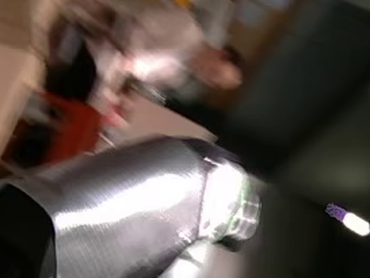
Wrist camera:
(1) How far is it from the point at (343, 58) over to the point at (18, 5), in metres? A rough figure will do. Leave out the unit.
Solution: 3.83
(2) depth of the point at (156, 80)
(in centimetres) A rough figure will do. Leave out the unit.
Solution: 254
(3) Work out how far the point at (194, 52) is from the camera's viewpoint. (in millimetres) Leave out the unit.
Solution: 2518
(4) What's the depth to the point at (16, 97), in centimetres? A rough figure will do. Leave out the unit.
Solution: 53
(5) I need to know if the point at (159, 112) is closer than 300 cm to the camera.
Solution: Yes.
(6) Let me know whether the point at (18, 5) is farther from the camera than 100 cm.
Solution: No.
